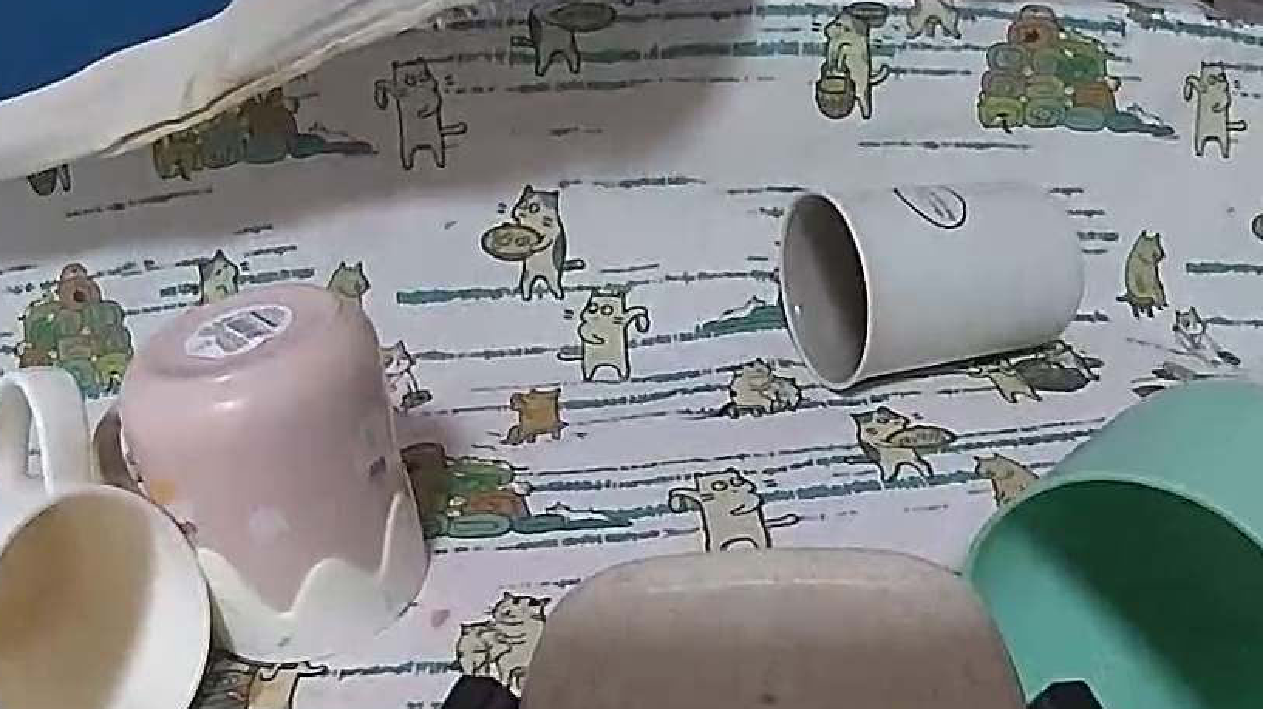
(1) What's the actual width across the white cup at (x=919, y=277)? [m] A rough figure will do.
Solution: About 0.07m, judging by the image.
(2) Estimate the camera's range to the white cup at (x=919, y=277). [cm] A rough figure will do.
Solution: The white cup at (x=919, y=277) sits about 35cm away.
